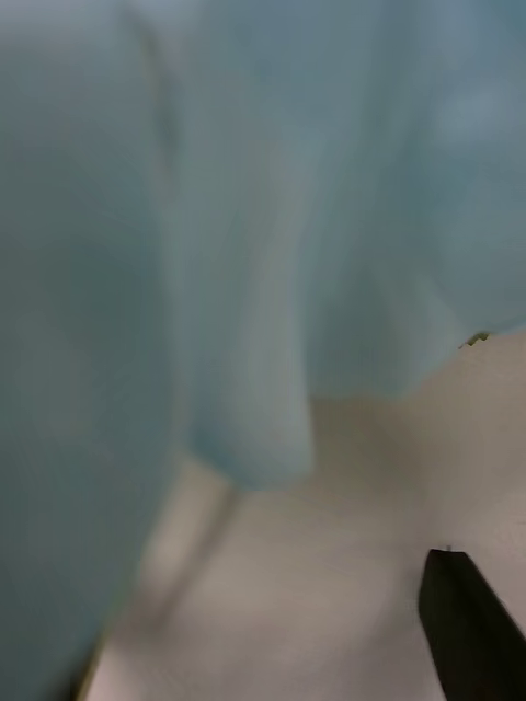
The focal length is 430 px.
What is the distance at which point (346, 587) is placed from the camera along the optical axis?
0.353 feet

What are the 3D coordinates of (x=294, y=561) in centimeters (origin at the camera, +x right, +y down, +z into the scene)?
(0.8, 5.3, 10.8)

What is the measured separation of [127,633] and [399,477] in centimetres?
8.2

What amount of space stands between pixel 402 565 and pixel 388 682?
0.029m

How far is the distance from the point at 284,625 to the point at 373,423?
0.056 m

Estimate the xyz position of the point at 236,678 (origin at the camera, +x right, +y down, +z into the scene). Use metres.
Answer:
(-0.006, 0.082, 0.107)

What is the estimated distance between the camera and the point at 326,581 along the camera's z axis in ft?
0.353

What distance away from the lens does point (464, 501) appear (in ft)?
0.355

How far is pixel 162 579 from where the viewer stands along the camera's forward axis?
11.1 centimetres

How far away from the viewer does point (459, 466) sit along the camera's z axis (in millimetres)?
109

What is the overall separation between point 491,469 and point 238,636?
0.077 meters

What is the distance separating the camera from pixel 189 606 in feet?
0.356

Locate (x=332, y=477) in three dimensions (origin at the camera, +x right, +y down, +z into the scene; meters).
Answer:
(0.018, 0.032, 0.110)

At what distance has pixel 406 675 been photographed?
0.106 meters

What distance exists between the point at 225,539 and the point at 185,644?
0.028m

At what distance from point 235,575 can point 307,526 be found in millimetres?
22

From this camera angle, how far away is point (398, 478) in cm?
10.9

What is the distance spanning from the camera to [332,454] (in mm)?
111
